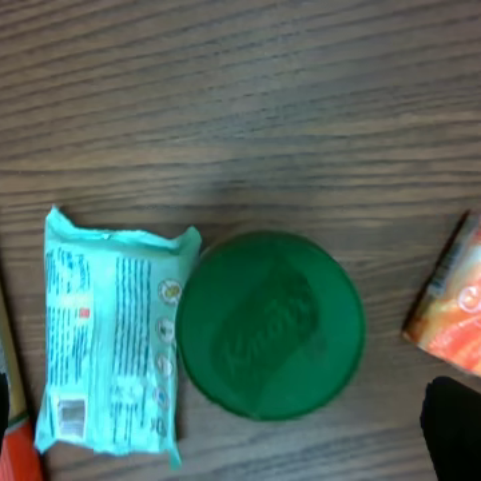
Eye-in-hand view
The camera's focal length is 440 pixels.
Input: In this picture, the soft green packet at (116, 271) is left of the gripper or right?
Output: Hmm, left.
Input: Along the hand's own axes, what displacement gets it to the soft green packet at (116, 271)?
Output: Move 0.049 m left, 0.029 m down and 0.109 m forward.
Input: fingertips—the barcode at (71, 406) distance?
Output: It's 0.151 m.
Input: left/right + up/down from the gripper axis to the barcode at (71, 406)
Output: In the end effector's frame, pointing the fingers straight at the barcode at (71, 406) calls for a shift of 0.074 m left and 0.096 m down.
